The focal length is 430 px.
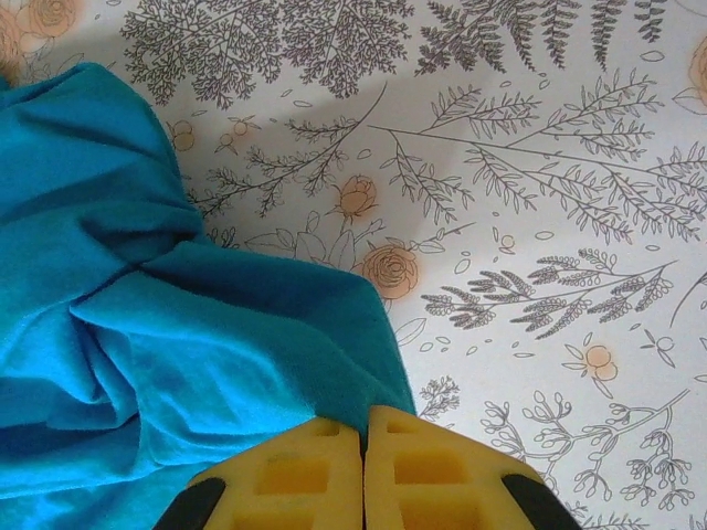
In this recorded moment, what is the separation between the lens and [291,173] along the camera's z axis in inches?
8.26

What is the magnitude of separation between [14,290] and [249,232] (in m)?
0.099

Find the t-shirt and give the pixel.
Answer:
[166, 353]

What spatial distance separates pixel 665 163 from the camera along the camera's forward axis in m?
0.189

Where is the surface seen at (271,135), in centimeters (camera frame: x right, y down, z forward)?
(-4.2, -6.3, 21.0)

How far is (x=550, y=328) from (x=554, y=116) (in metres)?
0.097

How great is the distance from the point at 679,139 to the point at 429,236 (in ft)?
0.384

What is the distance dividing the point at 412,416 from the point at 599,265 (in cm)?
15.2

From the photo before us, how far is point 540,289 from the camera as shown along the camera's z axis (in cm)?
19.9

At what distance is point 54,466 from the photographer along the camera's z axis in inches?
6.80

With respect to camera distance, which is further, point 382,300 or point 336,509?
point 382,300

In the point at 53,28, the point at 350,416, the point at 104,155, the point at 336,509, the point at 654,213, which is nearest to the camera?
the point at 336,509

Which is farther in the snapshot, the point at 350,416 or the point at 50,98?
the point at 50,98

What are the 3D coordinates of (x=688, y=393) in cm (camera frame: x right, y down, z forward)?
(15.1, 5.8, 19.3)

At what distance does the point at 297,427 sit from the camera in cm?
8.0

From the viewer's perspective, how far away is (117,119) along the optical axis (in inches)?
6.36

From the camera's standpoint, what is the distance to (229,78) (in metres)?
0.211

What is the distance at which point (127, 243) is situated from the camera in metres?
0.153
